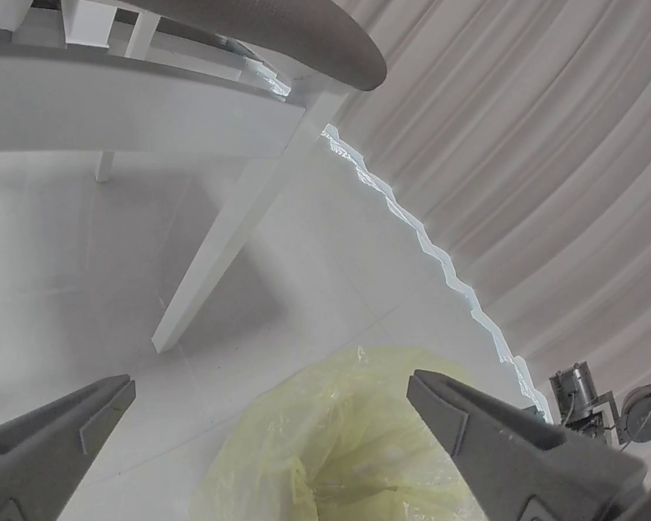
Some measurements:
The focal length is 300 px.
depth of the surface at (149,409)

~13 inches.

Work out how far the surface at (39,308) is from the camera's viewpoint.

~12 inches.

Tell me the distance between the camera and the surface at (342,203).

~43 inches.

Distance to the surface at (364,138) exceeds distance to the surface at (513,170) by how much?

~14 inches.

